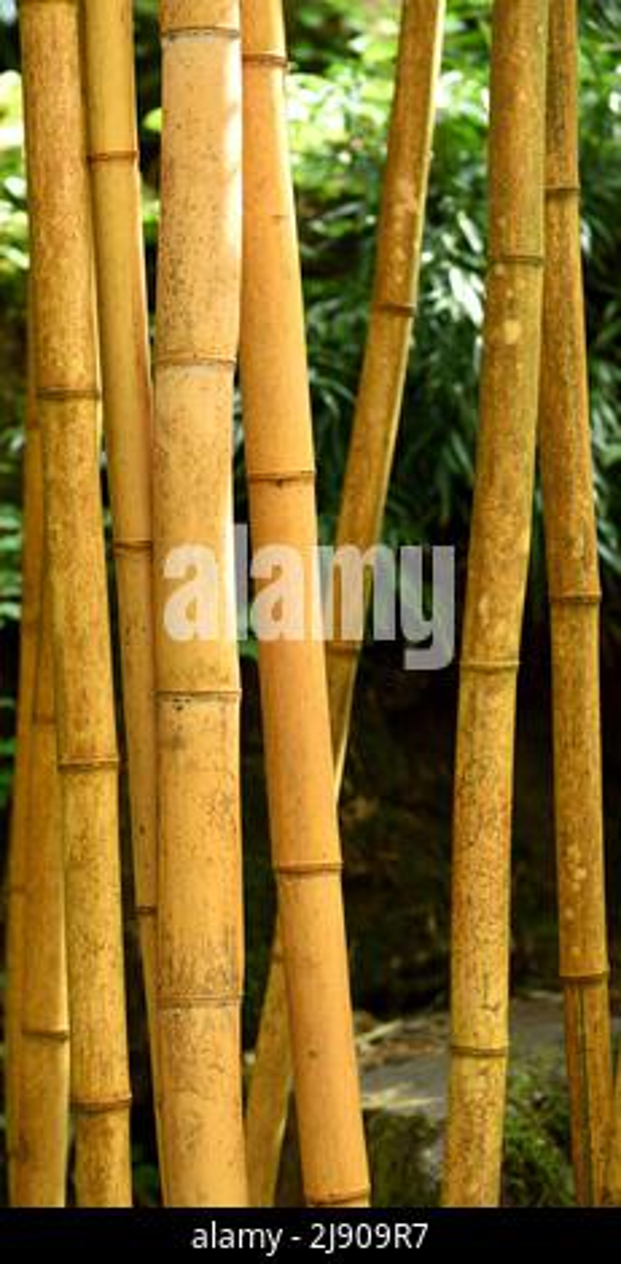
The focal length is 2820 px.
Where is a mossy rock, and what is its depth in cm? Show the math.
Pixel: (426, 1141)
Edge pixels: (280, 1179), (568, 1130)
Span in the image = √((568 - 280)² + (1179 - 1130)²) = 292 px
Physical span ≈ 40.0 cm
Distance = focal length × physical span / span in the image = 2820 × 40.0 / 292 = 386.3 cm
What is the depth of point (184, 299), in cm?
256.6
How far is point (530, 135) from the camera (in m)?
2.766
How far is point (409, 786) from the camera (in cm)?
488.4
